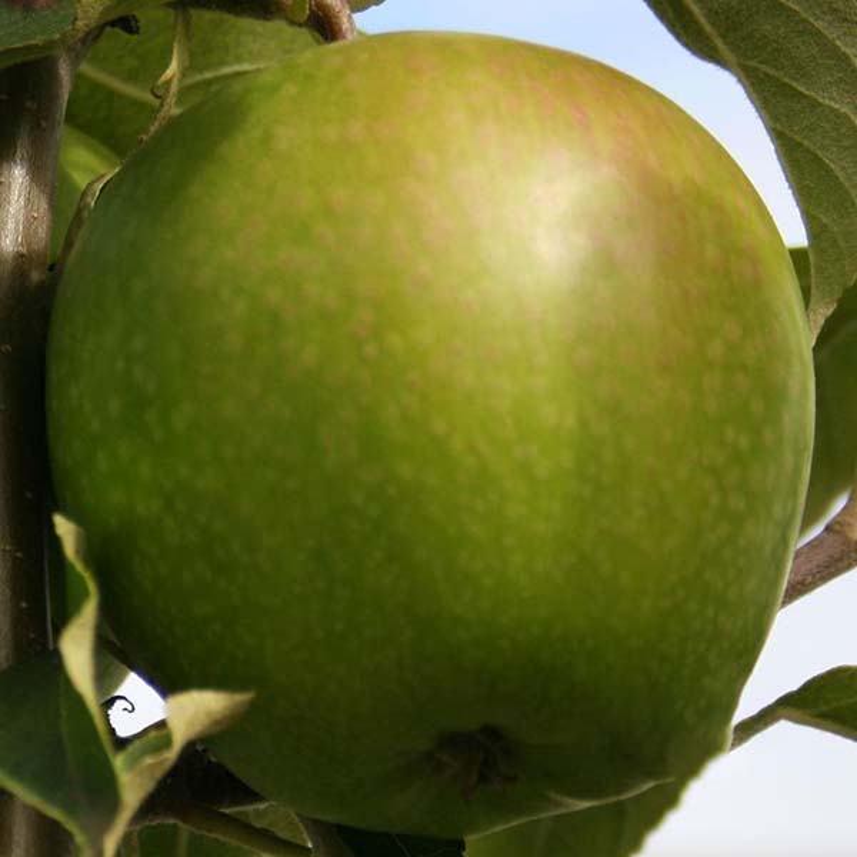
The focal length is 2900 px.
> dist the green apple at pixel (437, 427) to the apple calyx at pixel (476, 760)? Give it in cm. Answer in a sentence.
distance from the green apple at pixel (437, 427) to the apple calyx at pixel (476, 760) is roughly 4.2 cm
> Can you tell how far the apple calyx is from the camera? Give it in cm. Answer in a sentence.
The camera depth at the apple calyx is 30.4 cm.
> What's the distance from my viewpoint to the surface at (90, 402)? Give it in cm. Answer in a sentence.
Relative to the camera, the surface at (90, 402) sits at a depth of 29.9 cm.
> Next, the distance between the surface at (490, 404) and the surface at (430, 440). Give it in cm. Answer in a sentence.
distance from the surface at (490, 404) to the surface at (430, 440) is roughly 0.7 cm
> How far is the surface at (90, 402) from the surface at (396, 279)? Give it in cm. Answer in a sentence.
Measured point to point, the surface at (90, 402) and the surface at (396, 279) are 3.7 cm apart.
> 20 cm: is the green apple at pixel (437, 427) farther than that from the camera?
Yes
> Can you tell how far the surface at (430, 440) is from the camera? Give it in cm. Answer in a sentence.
The distance between the lens and the surface at (430, 440) is 28.1 cm.
